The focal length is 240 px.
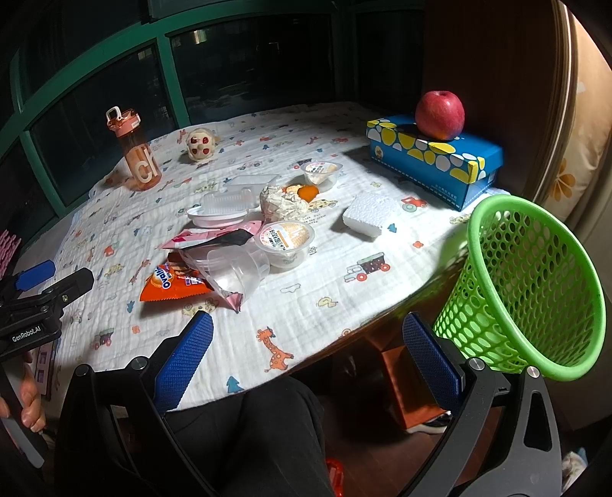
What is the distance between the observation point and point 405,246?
277 millimetres

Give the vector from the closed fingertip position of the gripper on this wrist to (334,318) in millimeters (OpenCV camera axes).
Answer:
(24, 33, 91)

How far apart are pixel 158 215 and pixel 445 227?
50.3 centimetres

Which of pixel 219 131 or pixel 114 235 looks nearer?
pixel 114 235

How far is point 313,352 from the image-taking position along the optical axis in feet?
0.654

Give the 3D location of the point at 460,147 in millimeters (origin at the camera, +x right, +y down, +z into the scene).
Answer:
(236, -154, 285)

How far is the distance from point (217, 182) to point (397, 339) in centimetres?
51.0

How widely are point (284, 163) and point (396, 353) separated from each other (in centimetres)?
46.7

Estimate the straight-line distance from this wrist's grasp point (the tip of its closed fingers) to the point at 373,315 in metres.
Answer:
0.114

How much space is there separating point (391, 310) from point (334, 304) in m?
0.061

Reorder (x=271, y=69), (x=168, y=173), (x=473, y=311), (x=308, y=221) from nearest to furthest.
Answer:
(x=473, y=311), (x=308, y=221), (x=168, y=173), (x=271, y=69)

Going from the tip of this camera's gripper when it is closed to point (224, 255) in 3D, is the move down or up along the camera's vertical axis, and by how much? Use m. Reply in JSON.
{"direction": "up", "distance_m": 0.027}

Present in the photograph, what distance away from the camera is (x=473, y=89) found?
0.942ft

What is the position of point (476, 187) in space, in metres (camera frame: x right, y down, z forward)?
(0.267, -0.093, 0.296)

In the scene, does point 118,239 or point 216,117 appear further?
point 216,117

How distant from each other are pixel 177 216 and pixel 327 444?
0.728 metres

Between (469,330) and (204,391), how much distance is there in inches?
11.50

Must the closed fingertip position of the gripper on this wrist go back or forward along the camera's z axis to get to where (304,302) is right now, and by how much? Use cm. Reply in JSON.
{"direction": "forward", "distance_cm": 11.2}

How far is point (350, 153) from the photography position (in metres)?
0.476

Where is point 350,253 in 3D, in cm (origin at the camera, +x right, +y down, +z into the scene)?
(5.1, 0.8, 28.2)

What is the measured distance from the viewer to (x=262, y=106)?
2.376ft

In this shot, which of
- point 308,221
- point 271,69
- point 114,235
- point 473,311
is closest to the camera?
point 473,311

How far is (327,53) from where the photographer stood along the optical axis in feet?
2.193

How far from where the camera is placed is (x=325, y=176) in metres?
0.360

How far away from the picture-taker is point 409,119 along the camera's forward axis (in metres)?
0.387

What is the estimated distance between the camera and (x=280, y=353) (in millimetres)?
202
